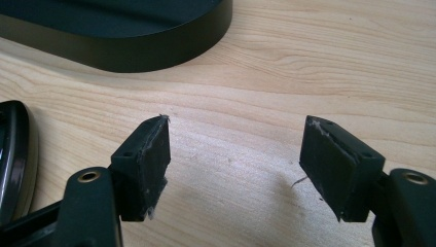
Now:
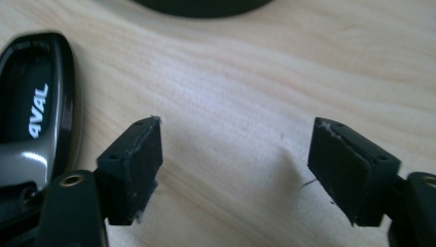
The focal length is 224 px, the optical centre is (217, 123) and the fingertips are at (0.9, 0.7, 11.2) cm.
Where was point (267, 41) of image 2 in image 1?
[210, 80]
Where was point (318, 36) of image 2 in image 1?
[254, 69]
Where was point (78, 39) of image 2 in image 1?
[39, 104]
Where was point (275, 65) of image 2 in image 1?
[219, 99]
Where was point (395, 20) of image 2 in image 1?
[320, 46]
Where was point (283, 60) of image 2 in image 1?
[225, 93]
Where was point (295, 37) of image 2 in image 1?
[234, 73]
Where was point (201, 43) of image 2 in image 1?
[150, 91]
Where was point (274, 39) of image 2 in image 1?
[215, 77]
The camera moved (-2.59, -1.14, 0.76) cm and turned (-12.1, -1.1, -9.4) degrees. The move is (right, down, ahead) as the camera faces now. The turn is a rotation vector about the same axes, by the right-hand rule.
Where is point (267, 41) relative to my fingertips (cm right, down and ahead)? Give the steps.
Match in image 1: (210, 80)
Lens distortion: small
Corrected for the turn = (210, 80) rotated by (12.1, 1.1, 9.4) degrees = (226, 28)
Parallax in x = 226 − 267 = -41 px
Pixels from centre = 226 − 217 = 9 px
Depth = (focal length × move right − pixels from centre × move ahead) / parallax = (224 × (-2.59) − 9 × 0.76) / (-41) = (-580.16 − 6.84) / (-41) = -587 / (-41) = 14.3 cm
Right of the camera = (x − centre x) × depth / focal length = (267 − 217) × 14.3 / 224 = 3.2 cm
Down from the camera = (y − centre y) × depth / focal length = (41 − 123) × 14.3 / 224 = -5.2 cm
From the fingertips = (right, down, depth) − fingertips = (3.2, -5.2, 14.3) − (0.9, 0.7, 11.2) = (2.3, -5.9, 3.1) cm
Would closing now pinch that exact spot? no
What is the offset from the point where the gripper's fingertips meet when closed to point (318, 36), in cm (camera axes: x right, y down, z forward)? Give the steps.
Match in image 1: (254, 69)
Lens distortion: small
Corrected for the turn = (254, 69) rotated by (12.1, 1.1, 9.4) degrees = (274, 23)
Parallax in x = 274 − 318 = -44 px
Pixels from centre = 274 − 217 = 57 px
Depth = (focal length × move right − pixels from centre × move ahead) / parallax = (224 × (-2.59) − 57 × 0.76) / (-44) = (-580.16 − 43.32) / (-44) = -623.48 / (-44) = 14.2 cm
Right of the camera = (x − centre x) × depth / focal length = (318 − 217) × 14.2 / 224 = 6.4 cm
Down from the camera = (y − centre y) × depth / focal length = (36 − 123) × 14.2 / 224 = -5.5 cm
From the fingertips = (right, down, depth) − fingertips = (6.4, -5.5, 14.2) − (0.9, 0.7, 11.2) = (5.5, -6.2, 3.0) cm
Would closing now pinch that exact spot? no
